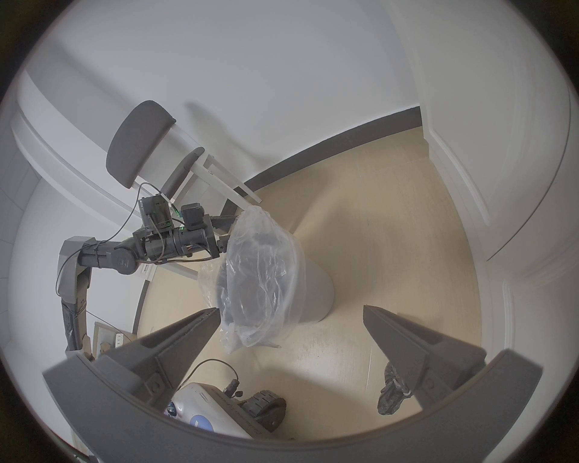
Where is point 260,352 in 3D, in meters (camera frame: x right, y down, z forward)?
(-0.100, 0.410, 0.443)

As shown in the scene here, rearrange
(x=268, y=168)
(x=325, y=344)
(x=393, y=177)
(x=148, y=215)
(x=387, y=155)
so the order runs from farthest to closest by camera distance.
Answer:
(x=268, y=168)
(x=387, y=155)
(x=393, y=177)
(x=325, y=344)
(x=148, y=215)

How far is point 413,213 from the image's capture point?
368 mm

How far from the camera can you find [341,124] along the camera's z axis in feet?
1.84

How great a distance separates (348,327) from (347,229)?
28.6 centimetres

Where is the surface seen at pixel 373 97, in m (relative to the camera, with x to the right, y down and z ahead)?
(0.313, -0.504, 0.428)

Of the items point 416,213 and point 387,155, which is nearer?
point 416,213

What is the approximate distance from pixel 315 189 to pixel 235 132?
471mm

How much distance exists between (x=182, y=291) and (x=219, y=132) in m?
1.13

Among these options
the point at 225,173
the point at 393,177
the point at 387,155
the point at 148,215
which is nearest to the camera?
the point at 148,215

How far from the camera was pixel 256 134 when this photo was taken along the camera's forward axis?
0.65m

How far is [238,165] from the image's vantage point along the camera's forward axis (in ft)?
2.72

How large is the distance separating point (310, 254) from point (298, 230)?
121 mm

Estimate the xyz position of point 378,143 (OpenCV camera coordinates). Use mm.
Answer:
(380, -377, 556)

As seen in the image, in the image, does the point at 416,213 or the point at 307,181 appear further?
the point at 307,181

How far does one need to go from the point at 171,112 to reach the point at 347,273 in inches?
40.53

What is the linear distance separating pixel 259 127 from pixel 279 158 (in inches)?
7.43

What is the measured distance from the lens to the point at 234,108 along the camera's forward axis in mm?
538

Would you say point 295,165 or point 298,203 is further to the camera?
point 295,165

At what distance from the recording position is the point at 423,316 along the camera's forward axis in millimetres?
253

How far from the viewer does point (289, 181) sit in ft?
2.66

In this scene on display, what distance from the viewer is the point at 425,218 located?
1.114ft

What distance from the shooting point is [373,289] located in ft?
1.16
